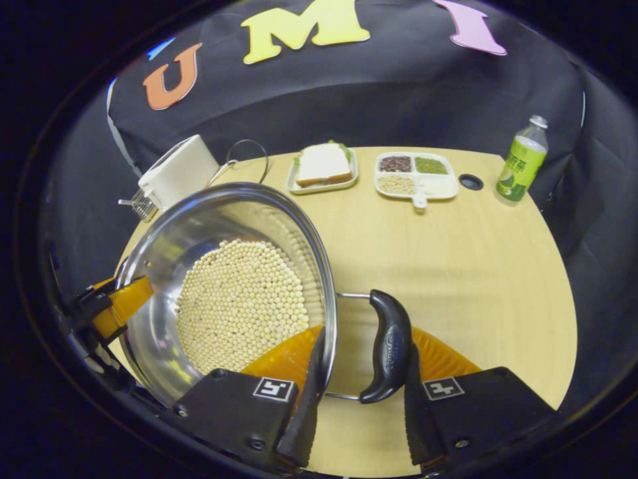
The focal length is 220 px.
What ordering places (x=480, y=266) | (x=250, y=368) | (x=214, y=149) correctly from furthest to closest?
(x=214, y=149) > (x=480, y=266) > (x=250, y=368)

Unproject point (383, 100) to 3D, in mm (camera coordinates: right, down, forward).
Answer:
(154, -443, 458)

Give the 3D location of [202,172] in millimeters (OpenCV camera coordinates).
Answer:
(-360, -224, 549)

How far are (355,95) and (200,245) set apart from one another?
21.99 inches

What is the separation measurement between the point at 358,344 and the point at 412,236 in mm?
199

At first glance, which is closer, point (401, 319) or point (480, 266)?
point (401, 319)

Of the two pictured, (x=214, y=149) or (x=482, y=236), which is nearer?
(x=482, y=236)

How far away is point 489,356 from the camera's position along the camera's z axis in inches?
6.34

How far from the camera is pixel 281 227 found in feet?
0.66

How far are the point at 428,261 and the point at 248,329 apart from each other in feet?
0.84

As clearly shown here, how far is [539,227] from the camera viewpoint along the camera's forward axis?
0.23 m

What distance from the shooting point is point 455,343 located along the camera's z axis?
0.628 ft

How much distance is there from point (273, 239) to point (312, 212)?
18.4 cm

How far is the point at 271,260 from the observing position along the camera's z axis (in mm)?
233

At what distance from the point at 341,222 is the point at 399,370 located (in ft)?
0.99

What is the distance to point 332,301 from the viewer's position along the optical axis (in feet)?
0.39

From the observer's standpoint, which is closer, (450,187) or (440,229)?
(440,229)

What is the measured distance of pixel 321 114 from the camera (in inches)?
21.04

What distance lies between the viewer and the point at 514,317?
177 millimetres

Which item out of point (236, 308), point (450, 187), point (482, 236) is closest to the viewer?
point (236, 308)

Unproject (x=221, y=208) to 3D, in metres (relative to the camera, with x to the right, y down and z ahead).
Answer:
(-0.110, -0.039, 0.220)

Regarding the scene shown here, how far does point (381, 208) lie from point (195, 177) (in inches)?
20.38

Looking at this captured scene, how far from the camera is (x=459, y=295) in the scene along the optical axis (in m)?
0.23
